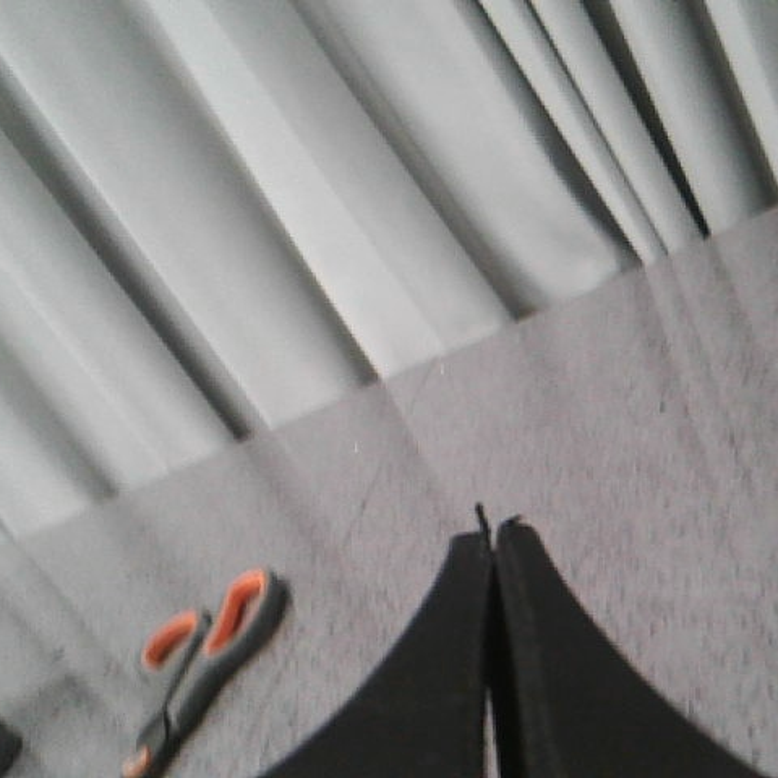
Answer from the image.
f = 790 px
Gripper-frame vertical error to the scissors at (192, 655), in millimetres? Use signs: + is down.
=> 185
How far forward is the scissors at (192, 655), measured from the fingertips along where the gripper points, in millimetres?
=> 208
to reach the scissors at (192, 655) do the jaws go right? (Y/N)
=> N
